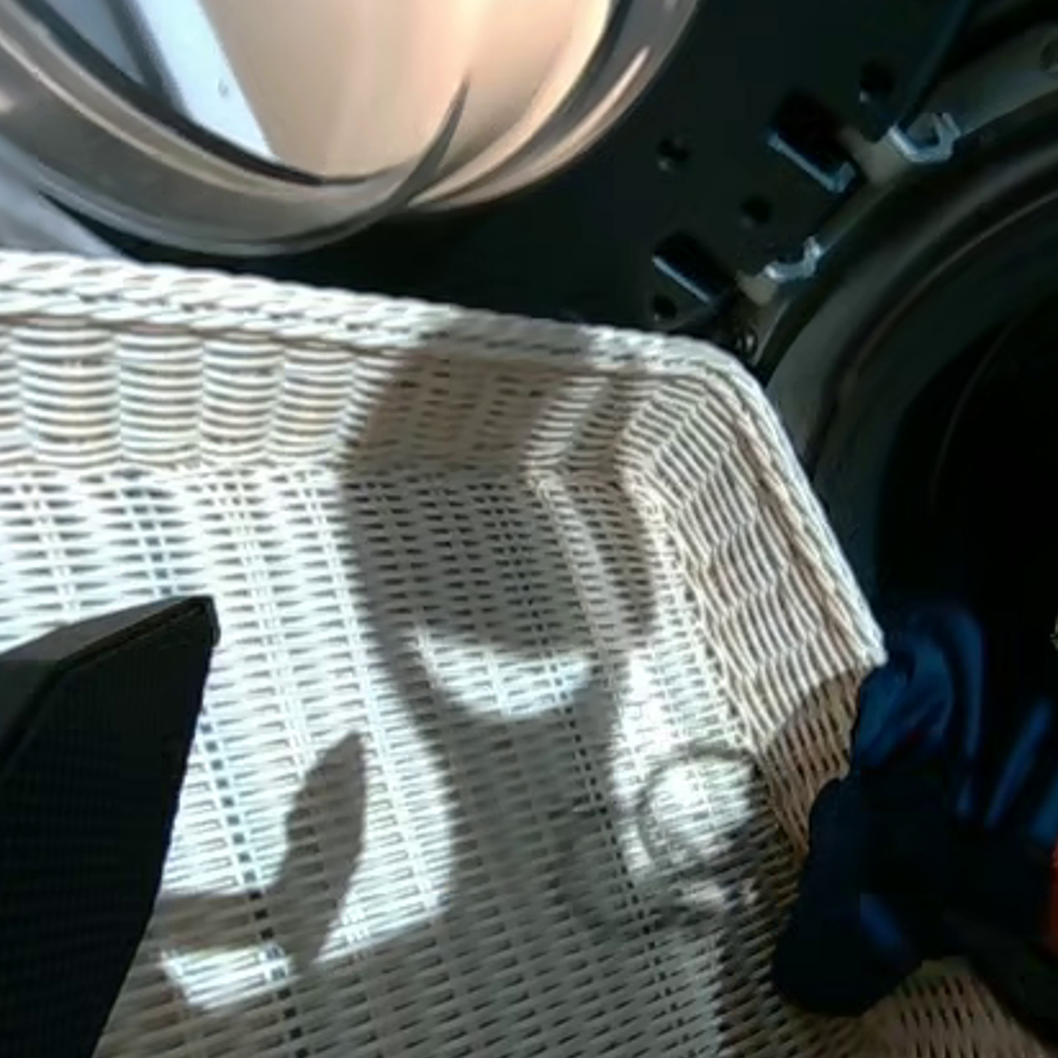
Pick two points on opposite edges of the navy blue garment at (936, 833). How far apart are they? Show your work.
Physical span ≈ 12.1 cm
Endpoints: (892, 990), (985, 664)
Span in pixels = √((985 - 892)² + (990 - 664)²) = 339 px
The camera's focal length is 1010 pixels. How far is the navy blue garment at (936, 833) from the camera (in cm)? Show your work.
Depth = focal length × physical span / span in pixels = 1010 × 12.1 / 339 = 36.1 cm
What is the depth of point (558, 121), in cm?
29.8
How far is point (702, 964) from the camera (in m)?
0.341
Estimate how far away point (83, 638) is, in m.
0.085
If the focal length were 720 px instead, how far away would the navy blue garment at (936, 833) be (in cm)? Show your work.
Depth = focal length × physical span / span in pixels = 720 × 12.1 / 339 = 25.7 cm
